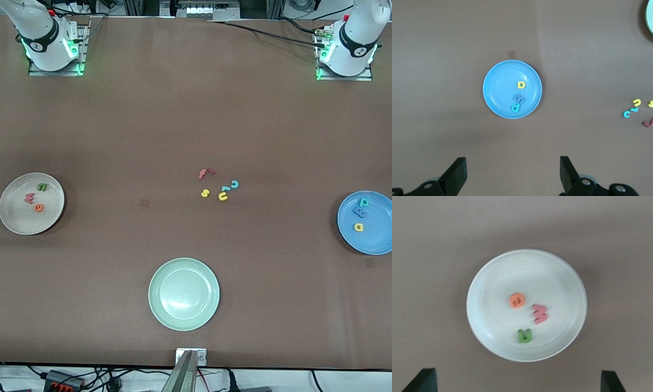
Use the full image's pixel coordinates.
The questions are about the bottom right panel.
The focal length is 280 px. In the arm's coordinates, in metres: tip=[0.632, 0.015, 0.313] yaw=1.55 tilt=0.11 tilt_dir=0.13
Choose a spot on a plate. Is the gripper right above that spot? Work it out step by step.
Plate: pixel (495, 287)
Where the gripper would land: (528, 268)
Error right in the picture ≈ -0.055 m
Error up in the picture ≈ -0.032 m
Picture right, in the arm's axes = (cos(yaw), sin(yaw)) = (cos(1.55), sin(1.55)) = (0.021, 1.000)
Picture up, in the arm's axes = (-sin(yaw), cos(yaw)) = (-1.000, 0.021)
Move = error right * picture right + error up * picture up = -0.055 * (0.021, 1.000) + (-0.032) * (-1.000, 0.021) = (0.031, -0.056) m
New position = tip + move = (0.632, 0.015) + (0.031, -0.056) = (0.663, -0.041) m
Length of the move = sqrt(0.031^2 + (-0.056)^2) = 0.064 m
Lined up (within 0.02 m)? 0.064 >= 0.02, so no
